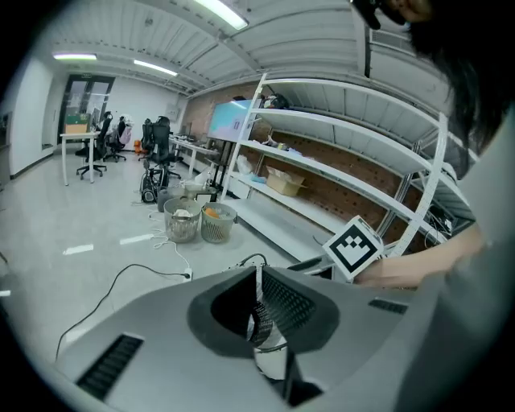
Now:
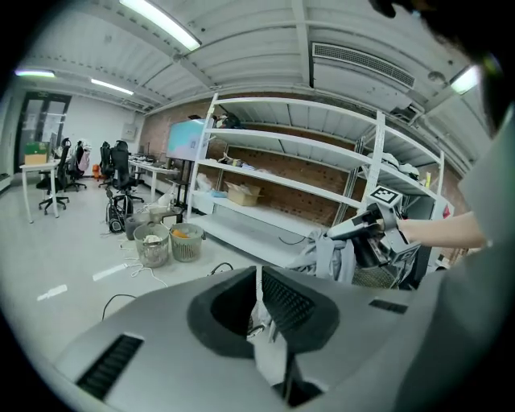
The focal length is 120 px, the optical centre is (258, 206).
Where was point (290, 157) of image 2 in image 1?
[341, 149]
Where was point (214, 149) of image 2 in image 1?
[257, 133]
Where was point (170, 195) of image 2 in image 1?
[208, 175]
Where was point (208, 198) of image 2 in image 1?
[246, 181]
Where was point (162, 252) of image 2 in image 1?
[191, 228]
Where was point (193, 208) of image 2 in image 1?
[228, 190]
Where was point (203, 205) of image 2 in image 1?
[239, 189]
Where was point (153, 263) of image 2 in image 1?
[178, 238]
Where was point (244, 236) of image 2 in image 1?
[277, 227]
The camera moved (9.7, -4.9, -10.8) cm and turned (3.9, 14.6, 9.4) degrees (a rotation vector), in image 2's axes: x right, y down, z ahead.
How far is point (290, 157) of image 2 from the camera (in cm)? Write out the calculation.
Match in image 1: (341, 149)
Lens distortion: too large to triangulate
Depth ≈ 168.9 cm
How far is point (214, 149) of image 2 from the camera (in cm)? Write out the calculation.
Match in image 1: (257, 133)
Lens distortion: too large to triangulate
Depth ≈ 210.2 cm
